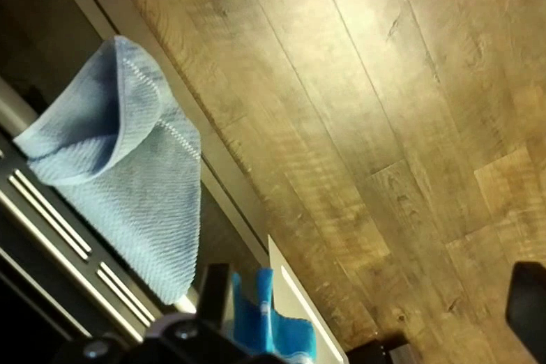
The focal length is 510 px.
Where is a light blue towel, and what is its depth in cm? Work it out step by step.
Location: (109, 145)
Opposite edges: (65, 88), (199, 221)
Apparent span = √((199 − 65)² + (221 − 88)²) = 189 px
True span ≈ 20.3 cm
Depth = focal length × true span / apparent span = 510 × 20.3 / 189 = 54.8 cm
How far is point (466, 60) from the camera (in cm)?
127.6
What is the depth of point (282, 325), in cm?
84.0
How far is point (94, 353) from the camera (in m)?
0.11
